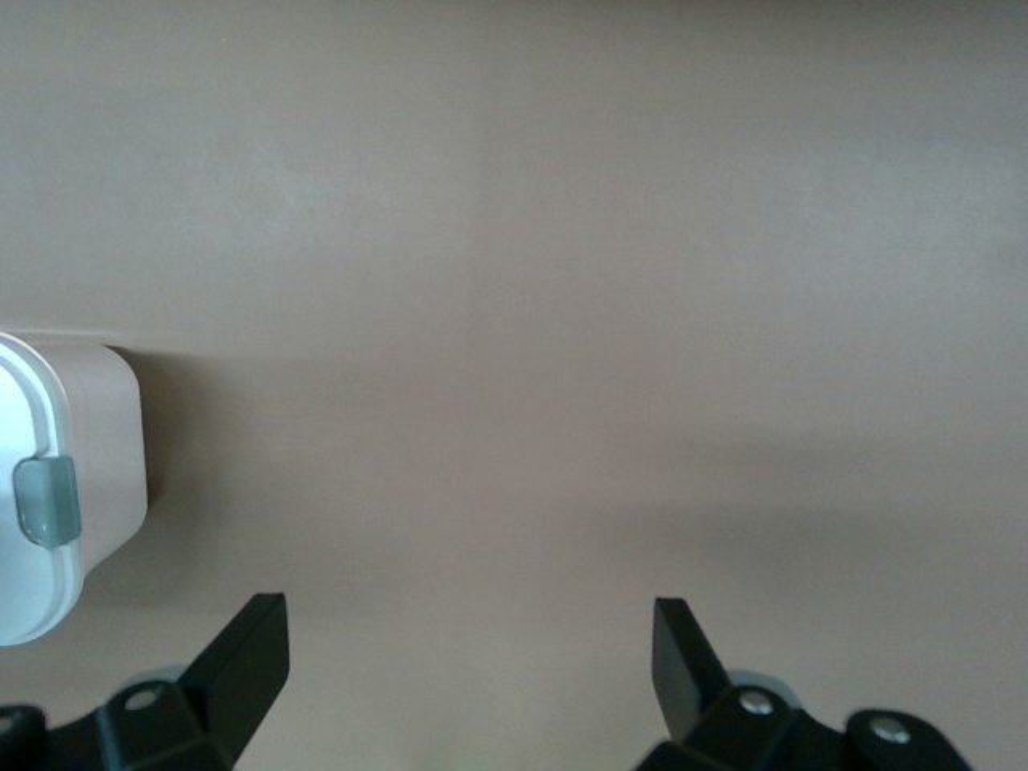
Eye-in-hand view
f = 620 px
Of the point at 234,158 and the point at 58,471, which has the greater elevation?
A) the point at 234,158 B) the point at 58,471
B) the point at 58,471
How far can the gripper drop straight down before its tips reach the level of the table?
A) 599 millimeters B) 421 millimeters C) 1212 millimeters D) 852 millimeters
B) 421 millimeters
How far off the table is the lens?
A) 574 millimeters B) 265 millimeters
A) 574 millimeters
